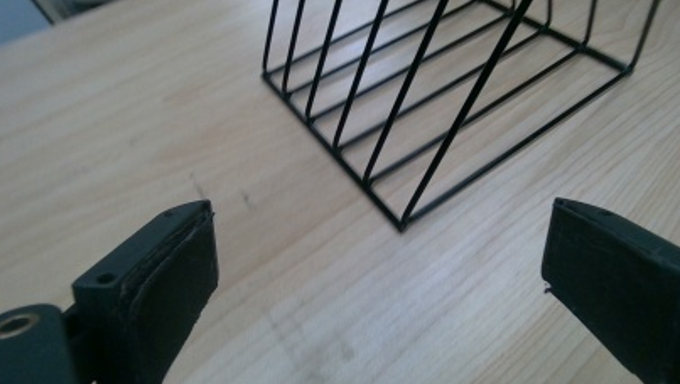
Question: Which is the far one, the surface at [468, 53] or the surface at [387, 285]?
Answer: the surface at [468, 53]

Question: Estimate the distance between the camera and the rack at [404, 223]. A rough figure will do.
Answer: 7 inches

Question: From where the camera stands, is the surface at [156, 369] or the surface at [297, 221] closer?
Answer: the surface at [156, 369]

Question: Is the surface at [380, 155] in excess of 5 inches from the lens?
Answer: yes

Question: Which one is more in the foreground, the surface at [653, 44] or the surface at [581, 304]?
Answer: the surface at [581, 304]

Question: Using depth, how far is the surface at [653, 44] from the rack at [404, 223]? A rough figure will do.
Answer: 9 inches

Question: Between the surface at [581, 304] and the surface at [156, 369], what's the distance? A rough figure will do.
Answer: 3 inches

